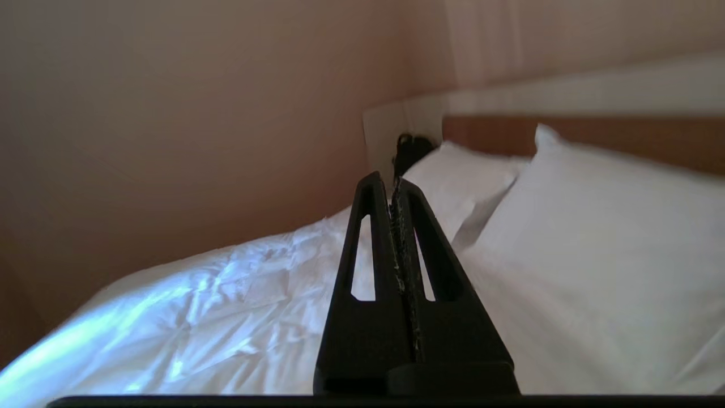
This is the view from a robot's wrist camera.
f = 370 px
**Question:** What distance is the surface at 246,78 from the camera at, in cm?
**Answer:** I'd say 232.0 cm.

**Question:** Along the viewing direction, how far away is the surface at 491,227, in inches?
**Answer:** About 45.9 in from the camera.

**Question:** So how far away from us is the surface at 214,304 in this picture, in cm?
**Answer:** The surface at 214,304 sits about 136.4 cm away.

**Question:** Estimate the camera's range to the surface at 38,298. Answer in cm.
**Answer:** 238.2 cm, roughly.

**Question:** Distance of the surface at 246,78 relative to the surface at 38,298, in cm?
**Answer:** Around 195.3 cm.

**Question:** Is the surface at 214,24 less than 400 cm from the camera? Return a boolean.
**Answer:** True

